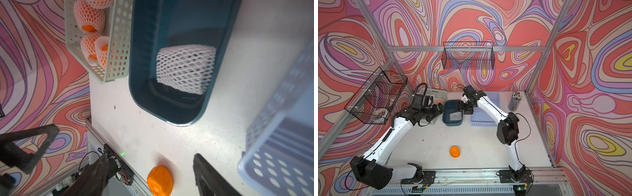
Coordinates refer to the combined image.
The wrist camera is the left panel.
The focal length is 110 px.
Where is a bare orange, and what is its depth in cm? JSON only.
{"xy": [159, 181], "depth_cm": 28.9}
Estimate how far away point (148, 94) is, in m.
0.270
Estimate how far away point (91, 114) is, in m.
0.575
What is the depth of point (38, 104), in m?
0.462
